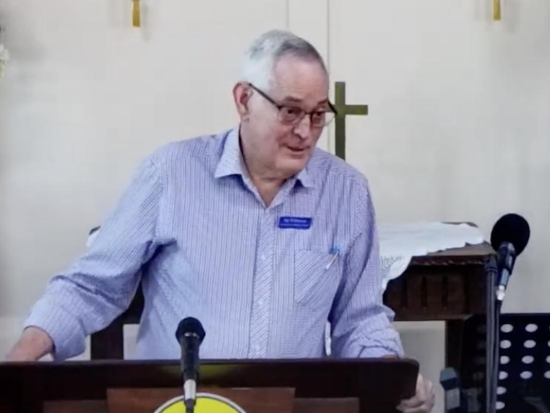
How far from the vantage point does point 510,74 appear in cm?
754

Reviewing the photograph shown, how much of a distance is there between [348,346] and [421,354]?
3328 millimetres

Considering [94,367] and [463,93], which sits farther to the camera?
[463,93]

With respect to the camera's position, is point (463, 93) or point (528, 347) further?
point (463, 93)

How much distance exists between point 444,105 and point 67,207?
4.22 feet

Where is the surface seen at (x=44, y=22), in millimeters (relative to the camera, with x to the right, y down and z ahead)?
(-732, -584, 7216)

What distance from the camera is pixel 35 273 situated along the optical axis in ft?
24.3

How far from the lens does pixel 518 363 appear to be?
4.06 m

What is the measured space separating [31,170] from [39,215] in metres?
0.16

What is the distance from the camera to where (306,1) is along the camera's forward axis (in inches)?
289

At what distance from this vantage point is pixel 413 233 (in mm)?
6649

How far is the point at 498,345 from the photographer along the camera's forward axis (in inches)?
131

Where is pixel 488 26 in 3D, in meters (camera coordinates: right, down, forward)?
(0.70, -0.59, 7.47)

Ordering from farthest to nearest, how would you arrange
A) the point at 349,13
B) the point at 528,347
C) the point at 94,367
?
the point at 349,13, the point at 528,347, the point at 94,367

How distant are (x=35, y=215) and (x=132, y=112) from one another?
463 millimetres

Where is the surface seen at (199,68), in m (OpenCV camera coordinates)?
(-0.24, -0.44, 7.33)

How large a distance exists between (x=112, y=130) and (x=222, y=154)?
9.09ft

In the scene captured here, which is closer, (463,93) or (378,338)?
(378,338)

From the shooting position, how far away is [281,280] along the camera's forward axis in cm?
443

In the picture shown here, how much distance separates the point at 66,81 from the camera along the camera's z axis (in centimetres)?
727

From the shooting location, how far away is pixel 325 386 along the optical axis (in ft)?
10.1

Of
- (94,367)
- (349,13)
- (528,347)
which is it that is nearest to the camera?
(94,367)

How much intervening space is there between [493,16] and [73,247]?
1570 mm
